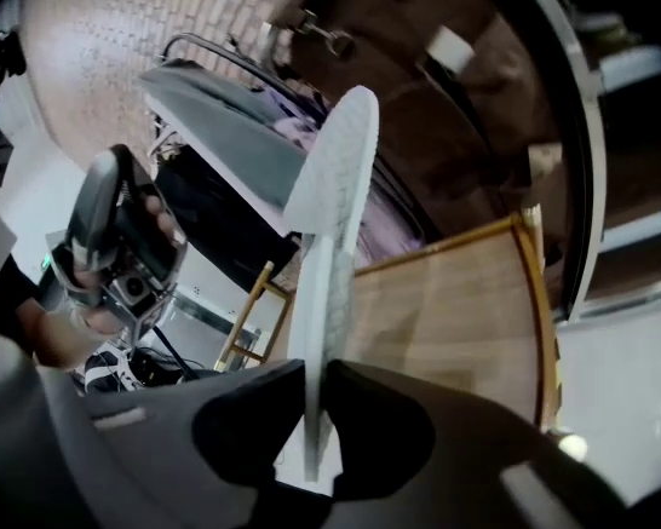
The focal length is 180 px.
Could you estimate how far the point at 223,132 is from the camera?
10.02 inches

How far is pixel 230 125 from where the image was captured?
24.6 cm

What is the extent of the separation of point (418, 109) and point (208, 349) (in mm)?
2915

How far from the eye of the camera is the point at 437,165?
0.774ft

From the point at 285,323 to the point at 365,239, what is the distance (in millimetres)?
346

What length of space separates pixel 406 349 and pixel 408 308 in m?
0.063

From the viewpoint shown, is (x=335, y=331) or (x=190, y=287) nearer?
(x=335, y=331)

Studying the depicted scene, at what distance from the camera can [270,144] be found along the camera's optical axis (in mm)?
264

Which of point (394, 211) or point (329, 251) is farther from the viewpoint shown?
point (394, 211)

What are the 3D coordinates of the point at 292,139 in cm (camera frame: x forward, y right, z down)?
(33.7, -7.6, -26.2)

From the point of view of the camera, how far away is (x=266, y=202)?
0.352 meters

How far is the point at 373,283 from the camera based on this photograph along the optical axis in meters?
0.358

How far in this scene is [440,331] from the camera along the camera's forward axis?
207mm

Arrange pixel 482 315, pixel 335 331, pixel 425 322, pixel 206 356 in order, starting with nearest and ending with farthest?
pixel 335 331, pixel 482 315, pixel 425 322, pixel 206 356

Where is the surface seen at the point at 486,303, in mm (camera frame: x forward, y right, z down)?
(180, 184, 44)

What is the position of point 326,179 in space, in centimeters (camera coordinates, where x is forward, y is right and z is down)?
(10.8, -0.2, -5.3)

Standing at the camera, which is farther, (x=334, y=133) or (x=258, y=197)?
(x=258, y=197)

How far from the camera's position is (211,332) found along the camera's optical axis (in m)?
2.096

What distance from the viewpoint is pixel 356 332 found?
0.318 metres

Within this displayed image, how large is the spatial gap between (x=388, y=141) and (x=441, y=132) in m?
0.081

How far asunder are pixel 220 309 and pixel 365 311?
1.818 metres

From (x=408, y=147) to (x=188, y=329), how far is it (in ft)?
9.696

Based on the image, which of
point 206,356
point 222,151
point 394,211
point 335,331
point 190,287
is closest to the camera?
point 335,331
